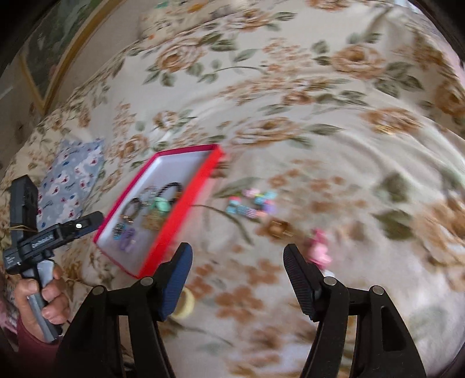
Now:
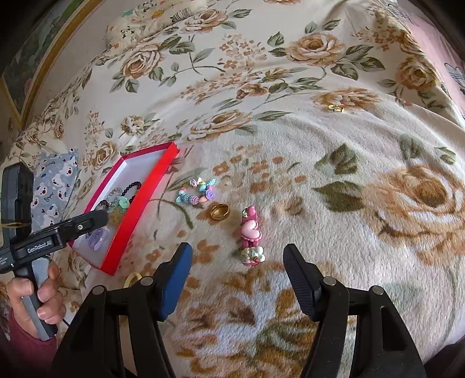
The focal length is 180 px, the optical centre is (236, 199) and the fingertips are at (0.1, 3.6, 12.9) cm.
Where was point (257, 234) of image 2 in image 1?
[326, 258]
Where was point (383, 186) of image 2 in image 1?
[428, 218]
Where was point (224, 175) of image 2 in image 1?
[282, 189]
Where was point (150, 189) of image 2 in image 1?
[193, 193]
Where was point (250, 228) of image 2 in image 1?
[320, 252]
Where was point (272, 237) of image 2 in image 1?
[338, 262]
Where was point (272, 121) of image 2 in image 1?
[326, 136]
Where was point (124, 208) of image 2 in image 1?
[162, 210]
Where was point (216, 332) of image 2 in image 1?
[280, 352]
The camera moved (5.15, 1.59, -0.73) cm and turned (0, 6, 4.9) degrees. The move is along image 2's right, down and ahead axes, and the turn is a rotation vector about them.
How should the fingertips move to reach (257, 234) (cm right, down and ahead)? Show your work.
Same point in image 1: (326, 258)
Lens distortion: too large to triangulate
Depth ≈ 15.9 cm
Right of the camera = (x - centre x) * depth / focal length = (257 - 236) * 15.9 / 180 = 1.9 cm
Down from the camera = (y - centre y) * depth / focal length = (234 - 199) * 15.9 / 180 = 3.1 cm
From the fingertips = (right, down, depth) - fingertips = (1.9, 3.1, 15.9) - (0.1, 3.6, 12.9) = (1.8, -0.5, 3.0) cm
Between the fingers? no
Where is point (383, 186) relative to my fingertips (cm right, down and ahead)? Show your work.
Same point in image 1: (428, 218)
Lens distortion: too large to triangulate
Depth ≈ 13.9 cm
Right of the camera ≈ 15.3 cm
Down from the camera ≈ -1.3 cm
From the fingertips = (right, down, depth) - fingertips = (15.3, -1.3, 13.9) - (0.1, 3.6, 12.9) = (15.2, -4.9, 1.0) cm
Between the fingers? no
